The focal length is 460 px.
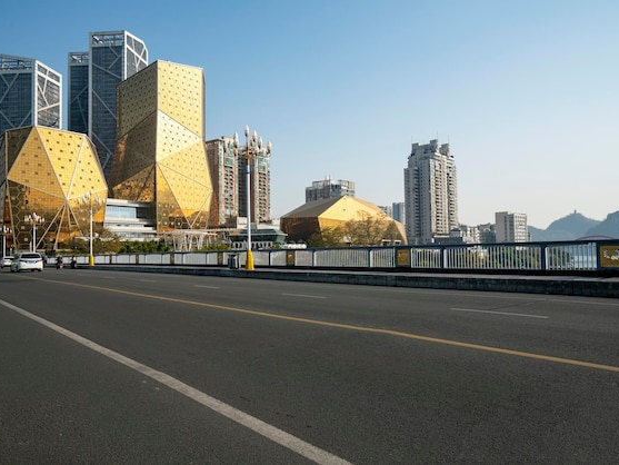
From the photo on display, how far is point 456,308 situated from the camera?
10533 millimetres

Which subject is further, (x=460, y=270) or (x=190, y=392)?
(x=460, y=270)

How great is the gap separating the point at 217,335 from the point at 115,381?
2.60 metres

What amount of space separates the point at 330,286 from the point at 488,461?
15.9 meters

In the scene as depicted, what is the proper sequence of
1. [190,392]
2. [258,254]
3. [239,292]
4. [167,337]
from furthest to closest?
[258,254] → [239,292] → [167,337] → [190,392]

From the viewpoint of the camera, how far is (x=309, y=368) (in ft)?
17.4

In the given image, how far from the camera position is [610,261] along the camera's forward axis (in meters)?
16.7

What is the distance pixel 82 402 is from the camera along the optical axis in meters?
4.36

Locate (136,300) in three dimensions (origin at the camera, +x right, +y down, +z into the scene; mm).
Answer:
(-4939, 1953, 13234)

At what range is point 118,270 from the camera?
40.0 m

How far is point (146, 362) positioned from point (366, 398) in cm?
311

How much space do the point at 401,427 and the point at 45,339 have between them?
21.3 feet

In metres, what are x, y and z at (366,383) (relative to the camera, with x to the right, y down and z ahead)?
(0.58, 1.53, 4.68)

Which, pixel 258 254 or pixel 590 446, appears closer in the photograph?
pixel 590 446

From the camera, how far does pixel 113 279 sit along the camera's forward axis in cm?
2458

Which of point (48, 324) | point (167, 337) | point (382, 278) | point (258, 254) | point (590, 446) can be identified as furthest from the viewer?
point (258, 254)

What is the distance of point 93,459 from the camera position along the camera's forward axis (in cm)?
314

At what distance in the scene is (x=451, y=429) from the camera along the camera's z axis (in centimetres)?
344

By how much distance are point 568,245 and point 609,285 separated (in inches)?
188

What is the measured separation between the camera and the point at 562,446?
3131 mm

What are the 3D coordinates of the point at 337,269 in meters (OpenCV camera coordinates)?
(1.59, 2.13, 26.36)

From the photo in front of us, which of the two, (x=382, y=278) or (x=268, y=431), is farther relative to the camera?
(x=382, y=278)

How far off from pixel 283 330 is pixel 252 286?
11.3m
